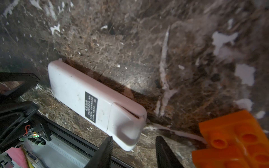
Query: which way to nudge the arm for the orange brick at x=233, y=138, left or right
(A) left
(B) right
Result: (B)
Query: on the wrist cam picture how far up or down is the orange brick at x=233, y=138 from where the fingers aim
(A) 1.1 inches up
(B) 1.1 inches down
Result: (A)
Query: How far into the scene is the orange brick at x=233, y=138, counting from the camera?
(A) 1.6 inches
(B) 2.6 inches
(C) 4.1 inches
(D) 6.6 inches
Result: (B)
